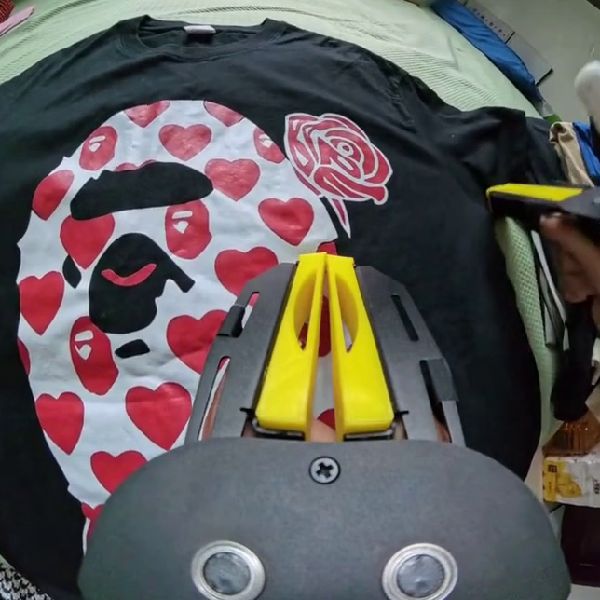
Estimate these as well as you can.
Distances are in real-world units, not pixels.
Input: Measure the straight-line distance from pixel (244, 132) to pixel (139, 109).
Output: Looks like 3.8 in.
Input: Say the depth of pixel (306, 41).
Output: It's roughly 9.1 in from the lens.
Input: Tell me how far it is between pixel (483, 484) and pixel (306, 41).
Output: About 16.5 in.
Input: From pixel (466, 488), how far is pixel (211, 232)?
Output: approx 6.8 in
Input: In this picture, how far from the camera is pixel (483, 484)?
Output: 1.6 in.
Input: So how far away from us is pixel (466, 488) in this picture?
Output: 1.7 in, roughly.
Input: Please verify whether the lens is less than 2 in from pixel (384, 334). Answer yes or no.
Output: no
